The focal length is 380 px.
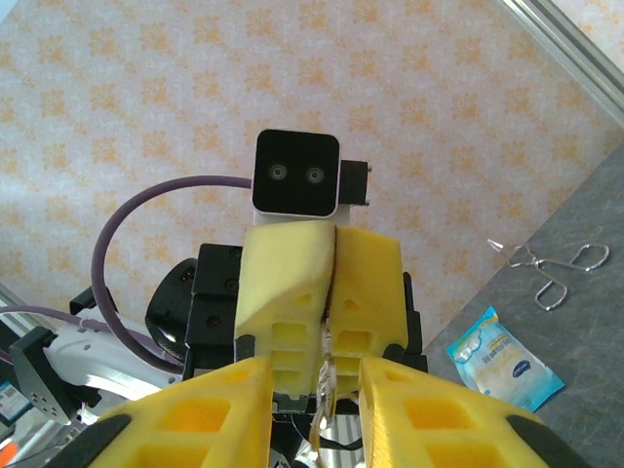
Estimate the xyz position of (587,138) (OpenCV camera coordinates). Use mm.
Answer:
(491, -166, 682)

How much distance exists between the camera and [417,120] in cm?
68.0

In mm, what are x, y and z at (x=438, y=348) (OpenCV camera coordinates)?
(196, 188, 608)

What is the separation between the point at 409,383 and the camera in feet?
0.248

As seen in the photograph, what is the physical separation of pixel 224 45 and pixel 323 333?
0.689 m

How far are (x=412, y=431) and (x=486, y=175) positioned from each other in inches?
27.80

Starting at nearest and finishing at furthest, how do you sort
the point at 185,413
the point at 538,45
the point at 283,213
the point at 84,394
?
the point at 185,413 < the point at 283,213 < the point at 84,394 < the point at 538,45

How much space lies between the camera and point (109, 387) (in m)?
0.333

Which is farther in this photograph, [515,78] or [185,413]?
[515,78]

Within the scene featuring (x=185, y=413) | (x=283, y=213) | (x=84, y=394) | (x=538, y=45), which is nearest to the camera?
(x=185, y=413)

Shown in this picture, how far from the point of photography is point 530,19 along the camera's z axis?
650 mm

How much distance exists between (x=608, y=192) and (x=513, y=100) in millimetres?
235

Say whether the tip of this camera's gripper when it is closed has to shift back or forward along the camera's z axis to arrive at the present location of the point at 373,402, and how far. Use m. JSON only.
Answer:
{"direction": "back", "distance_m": 0.021}

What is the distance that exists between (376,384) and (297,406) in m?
0.064

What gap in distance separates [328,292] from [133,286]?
2.358 feet

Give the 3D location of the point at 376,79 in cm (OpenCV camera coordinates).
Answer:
(10.8, -26.8, 67.4)

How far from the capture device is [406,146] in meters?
0.684

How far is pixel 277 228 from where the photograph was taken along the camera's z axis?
0.107m

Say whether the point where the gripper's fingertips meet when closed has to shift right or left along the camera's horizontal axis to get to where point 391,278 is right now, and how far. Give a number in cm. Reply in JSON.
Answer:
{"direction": "right", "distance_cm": 2.1}

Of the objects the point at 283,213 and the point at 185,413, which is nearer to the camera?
the point at 185,413

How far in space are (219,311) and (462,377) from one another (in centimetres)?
42.9

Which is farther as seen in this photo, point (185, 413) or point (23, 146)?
point (23, 146)

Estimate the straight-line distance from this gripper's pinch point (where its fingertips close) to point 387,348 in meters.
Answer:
0.023

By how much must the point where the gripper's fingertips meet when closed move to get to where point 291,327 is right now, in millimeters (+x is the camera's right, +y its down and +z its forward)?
(-7, -9, 10)

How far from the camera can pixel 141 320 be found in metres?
0.715

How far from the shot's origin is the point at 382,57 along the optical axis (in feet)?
2.199

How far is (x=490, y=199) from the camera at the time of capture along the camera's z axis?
69.3 centimetres
